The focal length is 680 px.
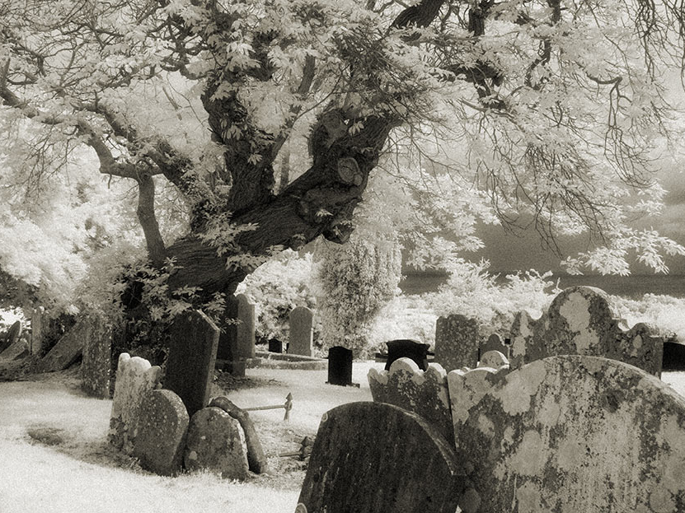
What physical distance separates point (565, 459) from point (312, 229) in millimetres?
8830

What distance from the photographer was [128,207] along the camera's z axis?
14.2 meters

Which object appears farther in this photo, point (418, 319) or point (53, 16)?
point (418, 319)

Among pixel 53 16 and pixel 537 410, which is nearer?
pixel 537 410

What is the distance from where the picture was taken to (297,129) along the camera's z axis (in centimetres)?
1055

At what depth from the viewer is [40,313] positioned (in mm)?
14356

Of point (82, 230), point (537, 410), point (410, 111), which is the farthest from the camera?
point (82, 230)

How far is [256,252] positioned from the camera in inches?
450

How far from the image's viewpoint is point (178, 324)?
7080mm

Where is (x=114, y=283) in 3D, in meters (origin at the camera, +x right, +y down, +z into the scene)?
(-3.83, 0.46, 11.44)

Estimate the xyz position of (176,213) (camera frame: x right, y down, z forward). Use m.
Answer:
(-3.38, -0.87, 13.83)

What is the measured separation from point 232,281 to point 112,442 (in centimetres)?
467

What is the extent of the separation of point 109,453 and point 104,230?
42.1 feet

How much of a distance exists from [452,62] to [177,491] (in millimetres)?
7140

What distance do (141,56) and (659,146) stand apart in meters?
8.90

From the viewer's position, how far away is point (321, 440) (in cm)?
358

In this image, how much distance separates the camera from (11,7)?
11.0m

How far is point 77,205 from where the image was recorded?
17.8 m

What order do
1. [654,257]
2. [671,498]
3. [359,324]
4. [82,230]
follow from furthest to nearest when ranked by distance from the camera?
[359,324] > [82,230] > [654,257] > [671,498]

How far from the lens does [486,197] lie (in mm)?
16285

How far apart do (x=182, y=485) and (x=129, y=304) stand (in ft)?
20.8

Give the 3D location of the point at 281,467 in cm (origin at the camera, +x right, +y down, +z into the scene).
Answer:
(-62, 214, 686)

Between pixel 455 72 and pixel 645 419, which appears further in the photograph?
pixel 455 72
